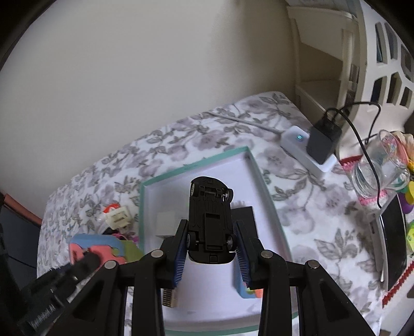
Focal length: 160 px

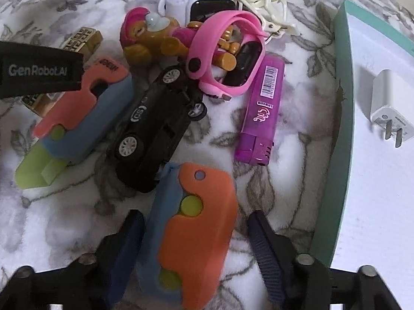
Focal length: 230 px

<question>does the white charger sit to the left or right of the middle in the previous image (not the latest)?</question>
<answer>right</answer>
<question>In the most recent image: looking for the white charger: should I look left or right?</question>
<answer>right</answer>
